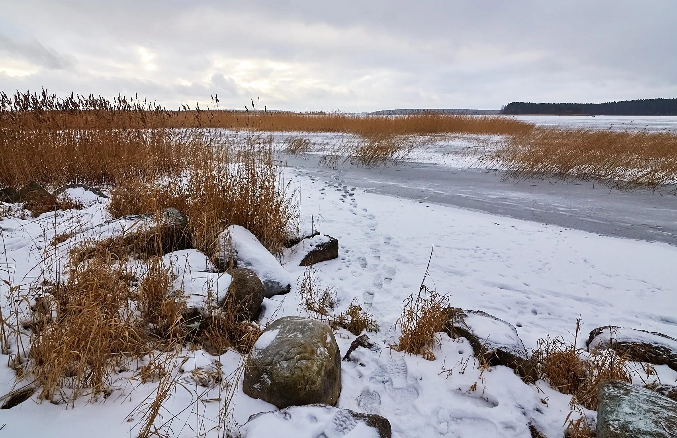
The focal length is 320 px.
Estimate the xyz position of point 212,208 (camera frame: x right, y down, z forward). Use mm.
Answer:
(-1396, -117, 3543)

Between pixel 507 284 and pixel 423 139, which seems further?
pixel 423 139

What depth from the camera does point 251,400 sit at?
1749mm

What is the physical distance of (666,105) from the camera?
5675cm

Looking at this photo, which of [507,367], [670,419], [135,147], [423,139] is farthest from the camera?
[423,139]

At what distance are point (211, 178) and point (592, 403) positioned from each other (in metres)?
3.87

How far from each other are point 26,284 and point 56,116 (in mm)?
6034

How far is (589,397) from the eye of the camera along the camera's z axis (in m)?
1.88

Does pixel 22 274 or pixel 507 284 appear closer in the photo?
pixel 22 274

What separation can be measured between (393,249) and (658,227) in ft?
14.5

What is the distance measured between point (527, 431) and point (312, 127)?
19057 mm

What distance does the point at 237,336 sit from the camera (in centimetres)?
221

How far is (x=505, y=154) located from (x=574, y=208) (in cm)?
554

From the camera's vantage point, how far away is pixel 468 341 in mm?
2355

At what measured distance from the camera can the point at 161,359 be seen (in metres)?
1.89

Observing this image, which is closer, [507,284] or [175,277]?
[175,277]

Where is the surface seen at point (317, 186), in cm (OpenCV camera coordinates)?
(-47, -73, 714)

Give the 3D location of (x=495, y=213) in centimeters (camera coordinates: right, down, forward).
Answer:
(280, -10, 569)

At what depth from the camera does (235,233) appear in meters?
3.28

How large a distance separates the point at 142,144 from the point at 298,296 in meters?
5.28

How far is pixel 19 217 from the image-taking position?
373 centimetres

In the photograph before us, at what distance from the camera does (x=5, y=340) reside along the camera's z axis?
1.64 m

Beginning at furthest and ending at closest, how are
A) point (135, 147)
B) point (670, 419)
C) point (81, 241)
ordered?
1. point (135, 147)
2. point (81, 241)
3. point (670, 419)
